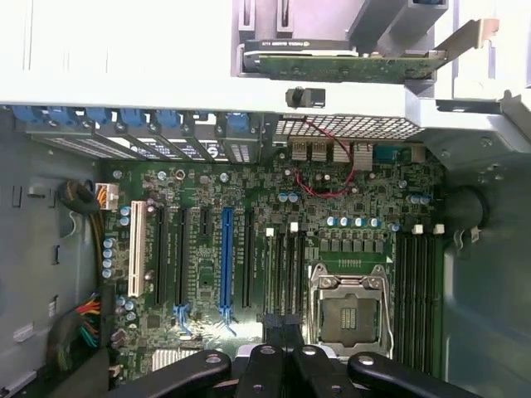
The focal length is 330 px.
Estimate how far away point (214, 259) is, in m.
0.31
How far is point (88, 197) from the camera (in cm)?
26.7
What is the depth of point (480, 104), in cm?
18.1
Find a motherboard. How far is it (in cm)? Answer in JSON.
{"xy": [221, 249], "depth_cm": 30.2}
